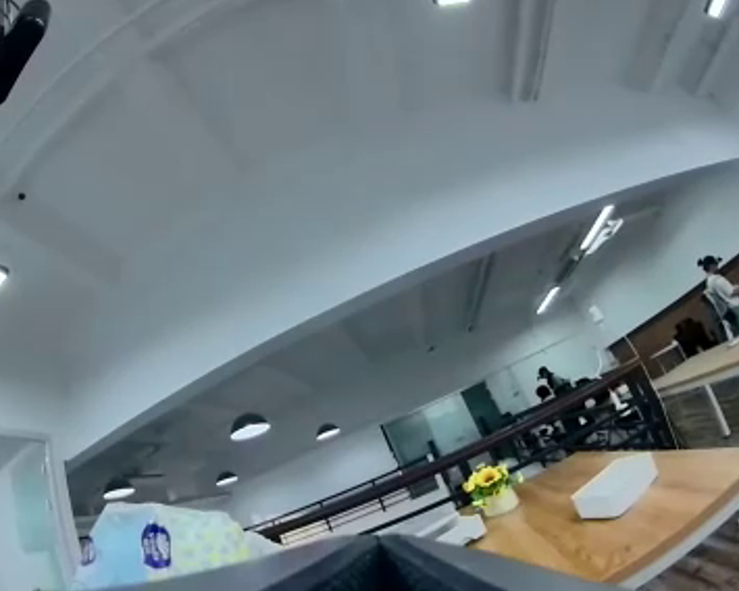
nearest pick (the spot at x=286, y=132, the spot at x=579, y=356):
spot at x=286, y=132
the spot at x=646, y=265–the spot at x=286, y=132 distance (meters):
6.10
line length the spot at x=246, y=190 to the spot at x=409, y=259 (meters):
1.66
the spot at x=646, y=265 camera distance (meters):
4.80
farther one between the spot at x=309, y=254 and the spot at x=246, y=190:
spot at x=246, y=190
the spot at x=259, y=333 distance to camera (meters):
2.12
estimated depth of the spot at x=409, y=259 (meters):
2.15
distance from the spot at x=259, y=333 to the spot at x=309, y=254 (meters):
0.68
